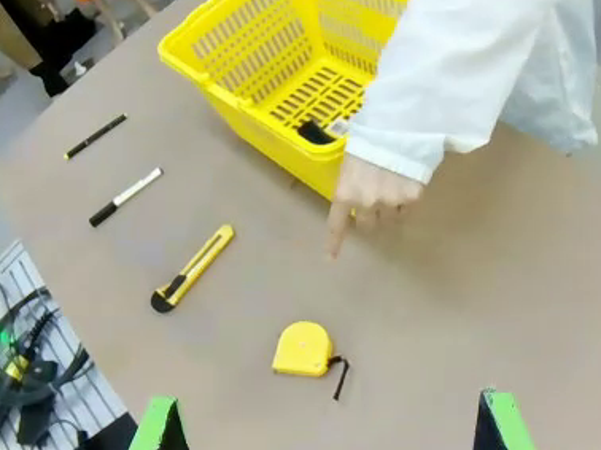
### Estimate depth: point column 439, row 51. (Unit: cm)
43.6 cm.

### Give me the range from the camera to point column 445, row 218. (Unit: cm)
68.5 cm.

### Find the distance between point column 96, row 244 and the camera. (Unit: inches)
33.6 in.

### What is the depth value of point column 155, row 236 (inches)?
32.9 in.

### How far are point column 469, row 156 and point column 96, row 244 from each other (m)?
0.558 m.

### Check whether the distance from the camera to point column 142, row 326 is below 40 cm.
No.

